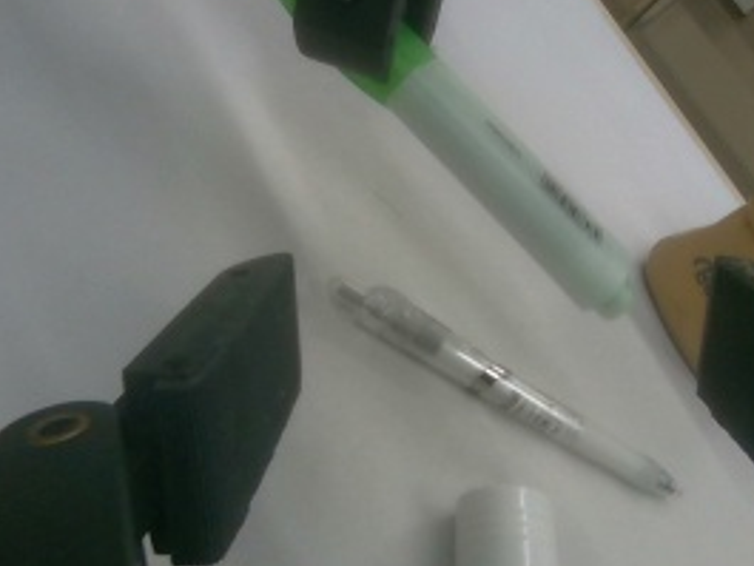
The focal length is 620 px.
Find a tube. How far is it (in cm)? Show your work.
Pixel: (502, 536)
Endpoints: (453, 537), (553, 537)
Apparent size = 553 − 453 = 100 px
Actual size ≈ 2.5 cm
Depth = focal length × actual size / apparent size = 620 × 2.5 / 100 = 15.5 cm
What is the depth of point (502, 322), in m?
0.229
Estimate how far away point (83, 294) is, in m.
0.143
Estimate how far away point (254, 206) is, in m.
0.188
